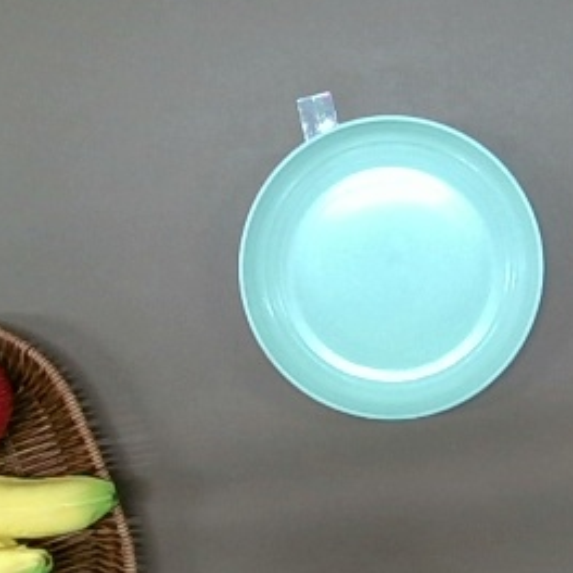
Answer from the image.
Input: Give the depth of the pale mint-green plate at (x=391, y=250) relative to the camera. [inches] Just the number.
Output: 22.2
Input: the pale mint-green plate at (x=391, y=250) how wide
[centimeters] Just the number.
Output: 19.7
